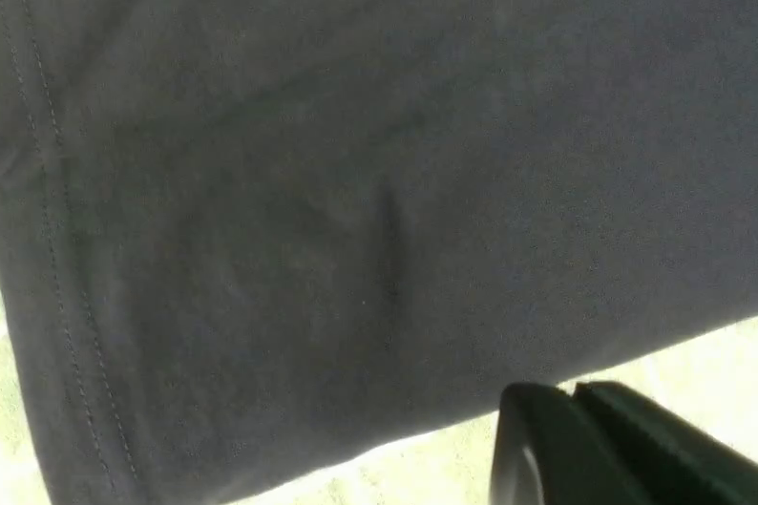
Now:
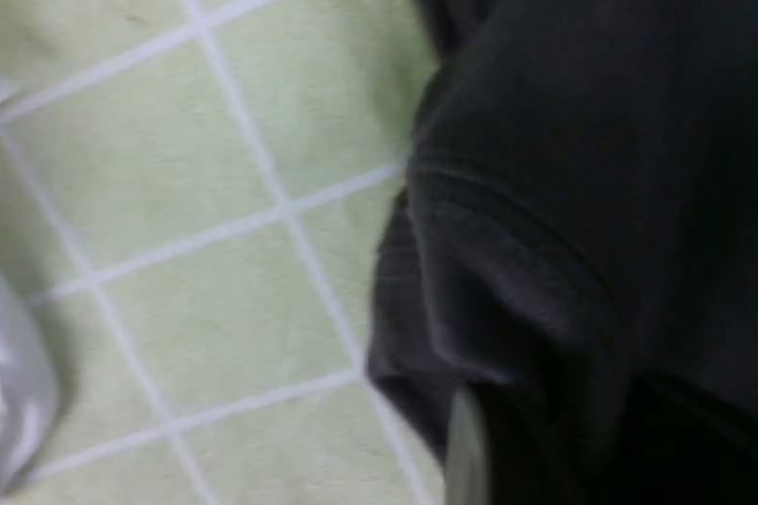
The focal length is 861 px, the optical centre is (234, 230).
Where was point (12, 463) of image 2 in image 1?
out of view
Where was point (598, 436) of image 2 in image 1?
on the gripper
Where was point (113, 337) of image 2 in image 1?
out of view
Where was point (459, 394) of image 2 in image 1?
on the gripper
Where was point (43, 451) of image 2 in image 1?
out of view
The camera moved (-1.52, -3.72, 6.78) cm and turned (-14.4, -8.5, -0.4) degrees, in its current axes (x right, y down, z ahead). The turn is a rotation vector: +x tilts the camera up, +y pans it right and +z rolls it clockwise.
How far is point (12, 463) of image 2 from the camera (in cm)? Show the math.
Same point in image 1: out of view, so can't triangulate
Estimated depth ~ 18.8 cm
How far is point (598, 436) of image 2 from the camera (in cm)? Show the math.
Same point in image 1: it moves with the camera, so can't triangulate
Estimated depth ~ 11.1 cm
